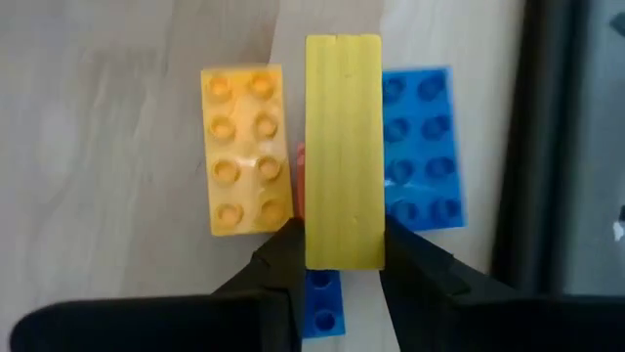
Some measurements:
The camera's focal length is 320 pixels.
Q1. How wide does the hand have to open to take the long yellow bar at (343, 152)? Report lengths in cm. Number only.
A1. 2.3

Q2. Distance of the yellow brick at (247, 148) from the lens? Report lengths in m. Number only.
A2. 0.118

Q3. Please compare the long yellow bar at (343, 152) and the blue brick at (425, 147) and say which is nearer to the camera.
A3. long yellow bar

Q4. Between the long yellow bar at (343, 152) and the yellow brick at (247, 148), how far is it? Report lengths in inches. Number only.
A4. 1.6

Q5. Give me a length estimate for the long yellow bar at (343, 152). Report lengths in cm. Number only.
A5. 7.0

